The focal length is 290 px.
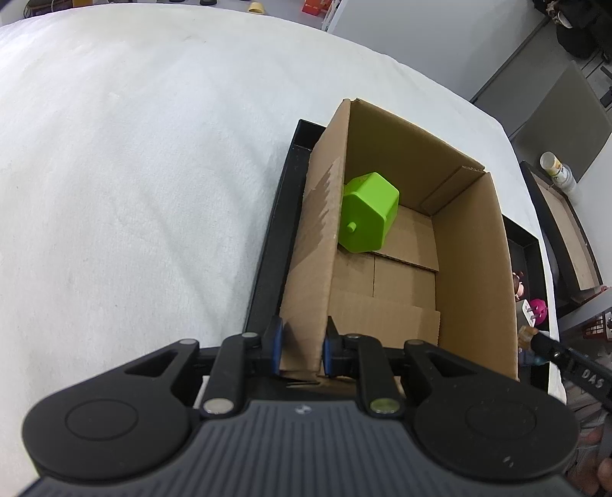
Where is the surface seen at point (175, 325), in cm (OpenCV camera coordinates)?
(-9.2, 5.0, 19.0)

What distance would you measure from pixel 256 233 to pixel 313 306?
0.116 metres

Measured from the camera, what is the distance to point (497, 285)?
18.8 cm

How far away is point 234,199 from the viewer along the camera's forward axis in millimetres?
243

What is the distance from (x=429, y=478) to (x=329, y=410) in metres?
0.028

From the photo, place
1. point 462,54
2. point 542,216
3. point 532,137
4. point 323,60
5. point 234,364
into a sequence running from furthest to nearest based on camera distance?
point 462,54 → point 532,137 → point 542,216 → point 323,60 → point 234,364

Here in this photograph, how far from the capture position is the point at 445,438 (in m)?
0.044

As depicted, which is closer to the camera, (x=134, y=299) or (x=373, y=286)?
(x=134, y=299)

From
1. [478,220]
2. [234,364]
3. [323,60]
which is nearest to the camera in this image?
[234,364]

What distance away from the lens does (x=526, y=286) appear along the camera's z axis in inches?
13.29

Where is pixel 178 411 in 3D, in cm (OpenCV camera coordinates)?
(-2.8, 3.5, 5.4)

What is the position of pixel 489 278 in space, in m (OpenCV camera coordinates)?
(0.155, 0.017, 0.198)

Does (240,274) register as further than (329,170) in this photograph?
Yes

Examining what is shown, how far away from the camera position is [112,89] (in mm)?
253

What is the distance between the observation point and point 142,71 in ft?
0.911

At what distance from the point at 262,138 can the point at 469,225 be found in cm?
22.6

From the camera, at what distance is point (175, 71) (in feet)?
0.958

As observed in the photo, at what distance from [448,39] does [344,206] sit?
5.017 feet

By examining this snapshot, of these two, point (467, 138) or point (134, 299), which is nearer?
point (134, 299)

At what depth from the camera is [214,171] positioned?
0.248 meters

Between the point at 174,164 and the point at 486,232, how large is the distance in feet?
0.946

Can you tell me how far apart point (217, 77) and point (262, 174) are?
0.178 meters

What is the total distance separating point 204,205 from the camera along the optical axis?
23.2 centimetres
